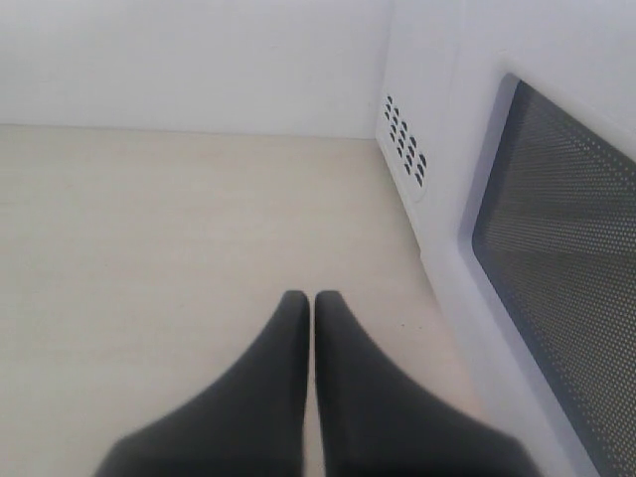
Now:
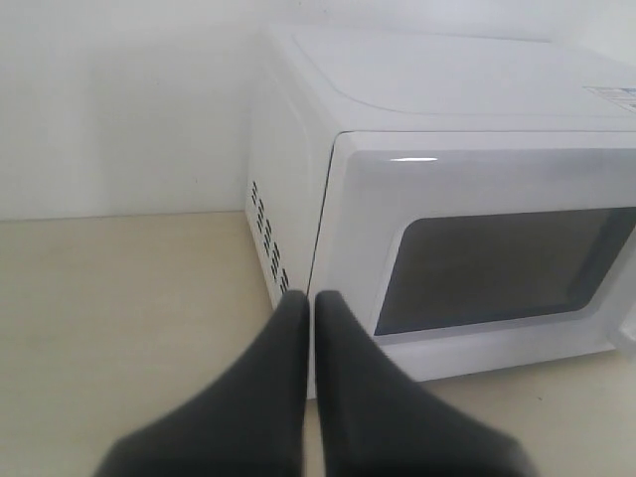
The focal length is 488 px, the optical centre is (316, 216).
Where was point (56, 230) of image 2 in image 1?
[206, 140]
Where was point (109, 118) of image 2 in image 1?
[261, 32]
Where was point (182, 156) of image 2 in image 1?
[320, 74]
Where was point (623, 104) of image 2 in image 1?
out of view
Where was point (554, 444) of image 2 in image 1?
out of view
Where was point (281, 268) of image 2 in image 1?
[417, 154]
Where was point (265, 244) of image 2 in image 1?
[398, 146]
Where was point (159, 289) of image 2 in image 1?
[295, 186]
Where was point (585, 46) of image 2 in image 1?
out of view
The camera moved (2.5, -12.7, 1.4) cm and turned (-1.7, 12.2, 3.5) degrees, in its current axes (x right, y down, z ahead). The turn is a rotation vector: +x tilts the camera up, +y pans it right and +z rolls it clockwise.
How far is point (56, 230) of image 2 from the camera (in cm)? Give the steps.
Match in image 1: (206, 140)
Lens distortion: small
Without the rotation = (206, 140) rotated by (1.7, -12.2, -3.5) degrees = (83, 129)
Disparity in y = 129 − 230 = -101 px
Pixels from centre = 129 − 216 = -87 px
Depth = (focal length × move down − pixels from centre × move ahead) ÷ disparity = (488 × (-12.7) − (-87) × 1.4) ÷ (-101) = (-6197.6 − (-121.8)) ÷ (-101) = -6075.8 ÷ (-101) = 60.2 cm
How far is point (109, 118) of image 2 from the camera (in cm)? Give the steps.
Match in image 1: (261, 32)
Lens distortion: small
Without the rotation = (261, 32) rotated by (1.7, -12.2, -3.5) degrees = (138, 12)
Disparity in y = 12 − 118 = -106 px
Pixels from centre = 12 − 216 = -204 px
Depth = (focal length × move down − pixels from centre × move ahead) ÷ disparity = (488 × (-12.7) − (-204) × 1.4) ÷ (-106) = (-6197.6 − (-285.6)) ÷ (-106) = -5912 ÷ (-106) = 55.8 cm
